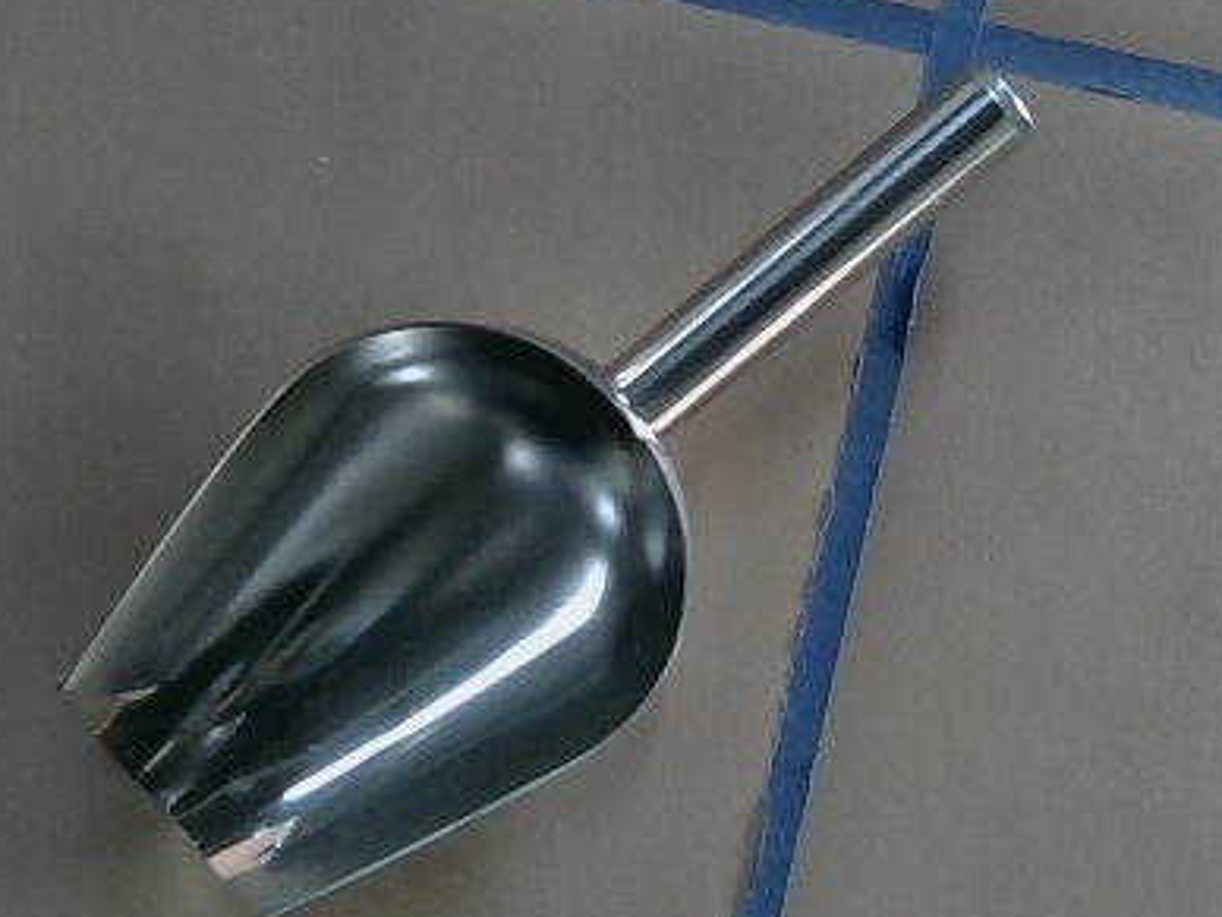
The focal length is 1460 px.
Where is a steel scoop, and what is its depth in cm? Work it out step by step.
Position in the image: (420, 619)
Edges: (165, 810), (1000, 76)
Span in pixels = √((1000 − 165)² + (810 − 76)²) = 1112 px
Actual span ≈ 23.5 cm
Depth = focal length × actual span ÷ span in pixels = 1460 × 23.5 ÷ 1112 = 30.9 cm
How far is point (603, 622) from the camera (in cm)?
30.0
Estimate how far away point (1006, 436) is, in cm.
33.3
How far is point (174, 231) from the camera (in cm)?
33.0
